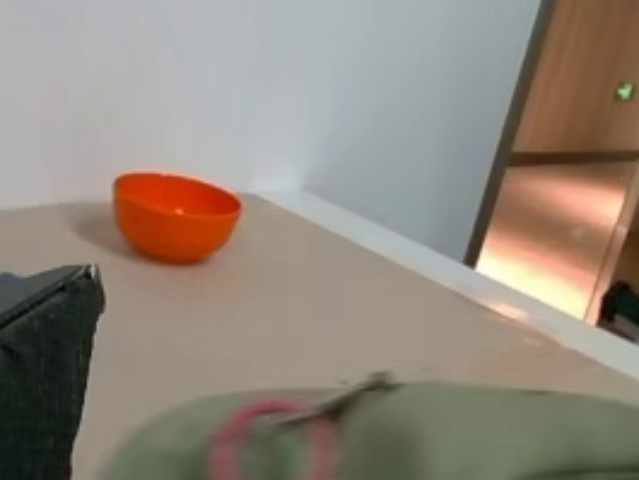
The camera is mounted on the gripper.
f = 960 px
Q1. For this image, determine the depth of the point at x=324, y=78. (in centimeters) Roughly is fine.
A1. 102 cm.

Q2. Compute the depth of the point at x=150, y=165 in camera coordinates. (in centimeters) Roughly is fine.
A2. 89 cm.

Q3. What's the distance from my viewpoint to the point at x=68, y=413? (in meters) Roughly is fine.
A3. 0.09 m.

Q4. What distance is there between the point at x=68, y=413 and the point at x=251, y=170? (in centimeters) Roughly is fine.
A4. 91 cm.

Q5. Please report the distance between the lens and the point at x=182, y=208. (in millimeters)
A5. 825 mm.

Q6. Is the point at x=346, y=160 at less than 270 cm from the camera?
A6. Yes.

